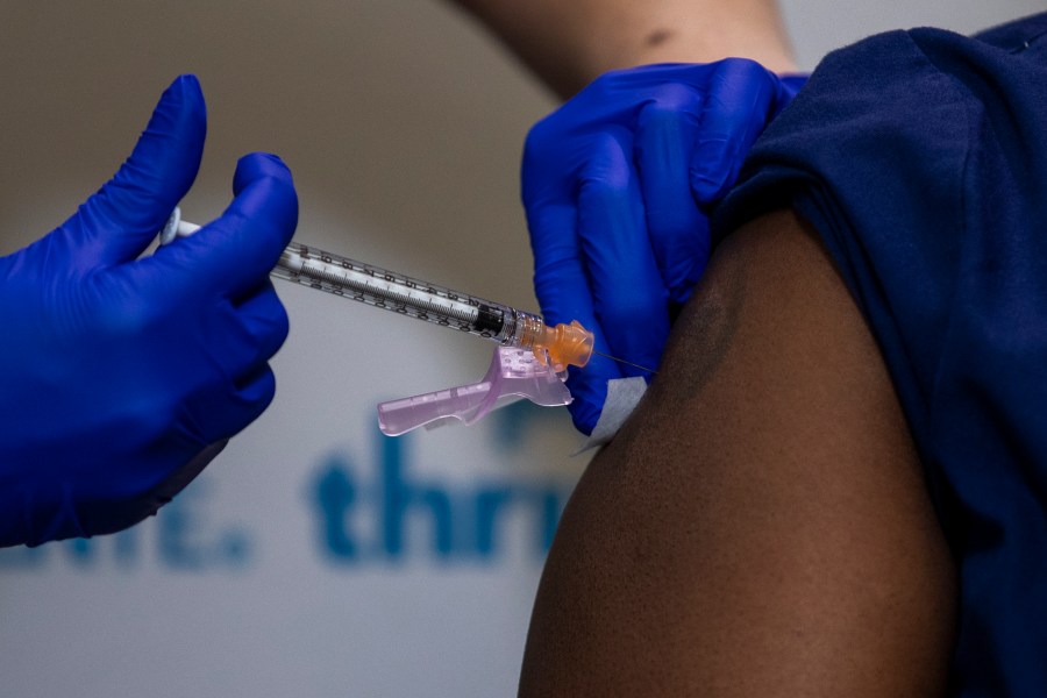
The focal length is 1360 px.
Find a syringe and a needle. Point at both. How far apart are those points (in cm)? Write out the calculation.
Syringe: at (422, 299), depth ≈ 32.7 cm
Needle: at (624, 362), depth ≈ 32.0 cm
Difference across the image ≈ 5.0 cm
Depth difference = 32.7 - 32.0 = 0.7 cm
Distance = sqrt(difference across the image^2 + depth difference^2) = sqrt(5.0^2 + 0.7^2) = 5.0 cm
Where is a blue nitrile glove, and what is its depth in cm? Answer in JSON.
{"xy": [638, 201], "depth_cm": 34.3}
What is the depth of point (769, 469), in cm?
26.6
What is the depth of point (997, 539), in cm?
24.8
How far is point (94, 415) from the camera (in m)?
0.301
